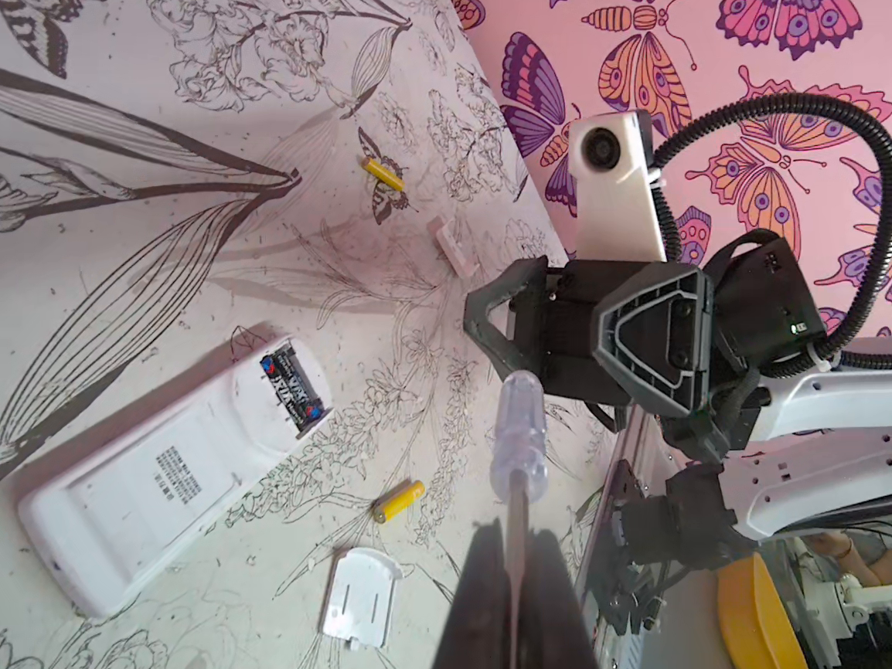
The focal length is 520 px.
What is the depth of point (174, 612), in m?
0.234
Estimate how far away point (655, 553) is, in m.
0.561
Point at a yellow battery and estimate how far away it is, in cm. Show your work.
Position in the image: (411, 491)
Opposite edges: (372, 516), (424, 487)
Span in the image = √((424 − 372)² + (516 − 487)²) = 60 px
Physical span ≈ 4.1 cm
Depth = focal length × physical span / span in the image = 520 × 4.1 / 60 = 35.5 cm
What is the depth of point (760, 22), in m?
0.703
